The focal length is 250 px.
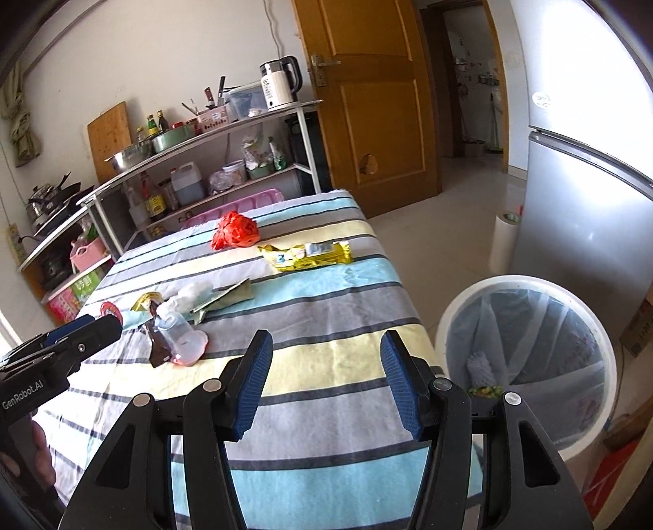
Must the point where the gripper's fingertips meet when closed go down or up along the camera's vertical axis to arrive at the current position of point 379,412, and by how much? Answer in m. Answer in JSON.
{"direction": "down", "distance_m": 0.054}

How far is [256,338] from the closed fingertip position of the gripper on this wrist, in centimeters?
3.9

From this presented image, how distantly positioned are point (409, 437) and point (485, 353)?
260 mm

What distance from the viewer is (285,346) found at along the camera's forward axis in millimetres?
203

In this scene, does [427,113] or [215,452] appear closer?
[215,452]

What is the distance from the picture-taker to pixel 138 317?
0.276 metres

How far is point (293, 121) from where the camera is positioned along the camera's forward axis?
4.067ft

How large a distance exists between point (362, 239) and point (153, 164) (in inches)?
46.77

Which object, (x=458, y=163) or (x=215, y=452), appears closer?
(x=215, y=452)

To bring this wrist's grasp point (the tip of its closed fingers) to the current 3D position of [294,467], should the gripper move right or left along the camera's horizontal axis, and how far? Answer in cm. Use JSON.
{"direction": "left", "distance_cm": 2.0}

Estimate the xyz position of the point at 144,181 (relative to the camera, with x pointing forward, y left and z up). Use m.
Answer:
(0.990, 0.936, 0.483)

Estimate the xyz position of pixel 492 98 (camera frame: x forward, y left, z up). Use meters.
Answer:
(2.196, -2.294, 2.415)

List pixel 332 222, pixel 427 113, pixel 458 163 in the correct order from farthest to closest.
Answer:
pixel 458 163
pixel 427 113
pixel 332 222

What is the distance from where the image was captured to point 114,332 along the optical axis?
119mm

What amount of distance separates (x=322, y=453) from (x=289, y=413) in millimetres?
39

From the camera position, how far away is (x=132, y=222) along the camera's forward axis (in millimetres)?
1065

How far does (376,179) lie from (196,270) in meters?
1.222

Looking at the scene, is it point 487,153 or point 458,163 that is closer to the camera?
point 458,163

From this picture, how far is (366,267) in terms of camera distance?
10.53 inches

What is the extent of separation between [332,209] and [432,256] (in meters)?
0.806

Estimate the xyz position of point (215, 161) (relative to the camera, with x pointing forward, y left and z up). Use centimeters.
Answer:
(123.3, 62.7, 64.5)

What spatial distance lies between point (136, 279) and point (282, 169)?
1084 millimetres

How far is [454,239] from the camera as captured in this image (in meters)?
1.132

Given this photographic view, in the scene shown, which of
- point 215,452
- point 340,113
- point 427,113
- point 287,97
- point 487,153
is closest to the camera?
point 215,452

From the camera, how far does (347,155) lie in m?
1.199

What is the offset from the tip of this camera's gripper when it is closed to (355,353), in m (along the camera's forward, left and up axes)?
(0.056, -0.022, -0.024)

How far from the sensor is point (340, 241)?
0.322m
